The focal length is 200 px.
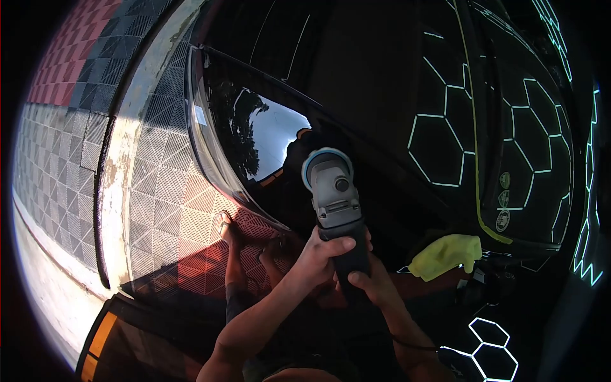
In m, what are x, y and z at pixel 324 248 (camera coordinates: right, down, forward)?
(0.013, 0.078, 0.252)

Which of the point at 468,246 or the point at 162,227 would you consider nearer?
the point at 468,246

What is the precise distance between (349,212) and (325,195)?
0.123 feet

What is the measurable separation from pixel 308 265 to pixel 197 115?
1.375ft

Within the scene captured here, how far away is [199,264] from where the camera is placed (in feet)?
3.347

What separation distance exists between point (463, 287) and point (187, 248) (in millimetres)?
3801

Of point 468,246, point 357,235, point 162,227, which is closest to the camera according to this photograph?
point 357,235

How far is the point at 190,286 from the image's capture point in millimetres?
1003

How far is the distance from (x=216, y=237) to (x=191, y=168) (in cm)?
42.7

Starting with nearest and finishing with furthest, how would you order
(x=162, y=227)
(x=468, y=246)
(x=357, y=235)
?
(x=357, y=235)
(x=468, y=246)
(x=162, y=227)

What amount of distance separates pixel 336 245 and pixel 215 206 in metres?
0.968

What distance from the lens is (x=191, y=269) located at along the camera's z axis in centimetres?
101.0

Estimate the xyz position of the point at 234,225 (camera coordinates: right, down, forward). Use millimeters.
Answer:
(-456, 203, 1036)

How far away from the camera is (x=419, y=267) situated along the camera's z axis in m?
0.430

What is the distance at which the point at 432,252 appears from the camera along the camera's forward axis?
407mm

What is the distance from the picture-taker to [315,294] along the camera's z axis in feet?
2.316

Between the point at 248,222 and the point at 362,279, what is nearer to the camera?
the point at 362,279

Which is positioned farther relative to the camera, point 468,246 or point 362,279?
point 468,246

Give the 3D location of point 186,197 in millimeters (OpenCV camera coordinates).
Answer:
(-737, 42, 952)

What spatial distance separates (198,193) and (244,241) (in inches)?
15.38

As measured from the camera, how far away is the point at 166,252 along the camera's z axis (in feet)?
3.087

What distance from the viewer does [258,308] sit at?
279 mm

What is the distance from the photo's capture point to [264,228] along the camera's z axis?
3.590ft
